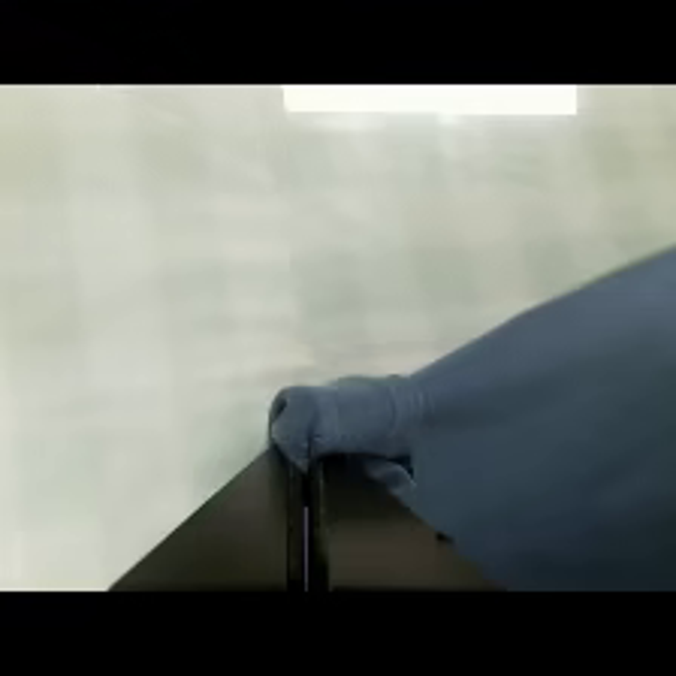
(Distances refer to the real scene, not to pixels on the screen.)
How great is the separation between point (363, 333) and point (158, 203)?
134mm

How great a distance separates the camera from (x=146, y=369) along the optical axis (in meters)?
0.37

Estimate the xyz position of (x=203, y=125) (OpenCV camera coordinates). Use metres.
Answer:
(-0.064, -0.129, 0.417)

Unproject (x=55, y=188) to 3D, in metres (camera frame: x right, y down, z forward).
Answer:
(-0.136, -0.084, 0.379)

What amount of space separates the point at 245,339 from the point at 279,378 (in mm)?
27

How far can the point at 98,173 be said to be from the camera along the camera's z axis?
0.39 m

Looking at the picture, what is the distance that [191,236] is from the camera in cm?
39.5

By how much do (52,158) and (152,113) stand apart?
0.204 feet

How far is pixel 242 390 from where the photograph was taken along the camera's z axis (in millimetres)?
379

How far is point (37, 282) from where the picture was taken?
36.1cm

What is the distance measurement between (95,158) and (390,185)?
173 mm

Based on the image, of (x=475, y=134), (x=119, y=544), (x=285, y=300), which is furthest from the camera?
(x=475, y=134)

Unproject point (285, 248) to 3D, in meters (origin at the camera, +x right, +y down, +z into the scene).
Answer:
(-0.017, -0.057, 0.410)

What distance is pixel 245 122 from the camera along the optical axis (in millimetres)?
425

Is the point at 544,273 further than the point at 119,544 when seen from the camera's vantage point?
Yes

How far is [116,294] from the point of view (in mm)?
371

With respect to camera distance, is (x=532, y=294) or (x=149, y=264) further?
(x=532, y=294)

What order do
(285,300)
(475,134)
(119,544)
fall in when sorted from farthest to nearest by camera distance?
(475,134)
(285,300)
(119,544)

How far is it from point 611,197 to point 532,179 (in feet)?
0.20

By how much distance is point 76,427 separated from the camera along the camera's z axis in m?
0.35

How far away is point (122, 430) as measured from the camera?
355 millimetres

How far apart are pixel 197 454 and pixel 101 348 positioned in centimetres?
7.1

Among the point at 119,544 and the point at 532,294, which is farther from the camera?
the point at 532,294
